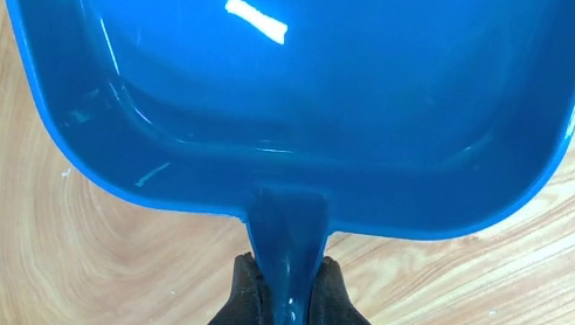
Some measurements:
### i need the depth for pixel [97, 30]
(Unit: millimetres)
131 millimetres.

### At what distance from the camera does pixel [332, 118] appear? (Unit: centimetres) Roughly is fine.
13 centimetres.

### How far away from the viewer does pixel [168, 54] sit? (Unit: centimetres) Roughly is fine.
13 centimetres.

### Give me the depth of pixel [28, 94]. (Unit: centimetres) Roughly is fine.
18 centimetres.

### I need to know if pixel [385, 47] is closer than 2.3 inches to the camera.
No.

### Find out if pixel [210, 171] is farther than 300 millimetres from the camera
No.

